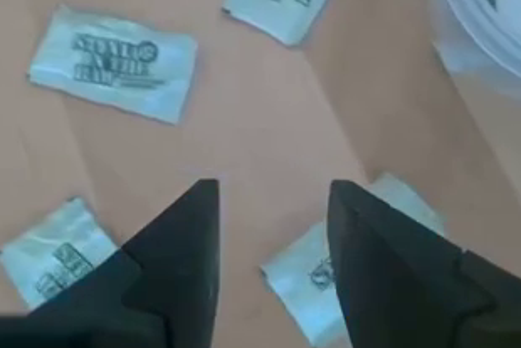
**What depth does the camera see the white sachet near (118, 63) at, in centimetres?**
21 cm

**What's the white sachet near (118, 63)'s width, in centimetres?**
3 cm

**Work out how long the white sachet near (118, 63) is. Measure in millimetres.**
59 mm

